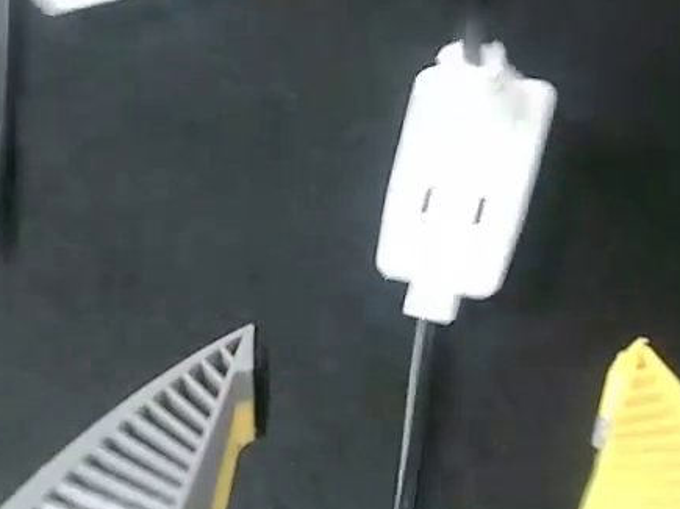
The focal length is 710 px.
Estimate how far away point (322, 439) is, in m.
0.178
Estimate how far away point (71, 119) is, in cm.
19.7
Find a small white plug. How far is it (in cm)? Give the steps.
Position in the image: (477, 121)
Endpoints: (394, 164), (528, 198)
Apparent size = √((528 - 394)² + (198 - 164)²) = 138 px
Physical size ≈ 2.8 cm
Distance = focal length · physical size / apparent size = 710 · 2.8 / 138 = 14.4 cm
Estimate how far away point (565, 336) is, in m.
0.166
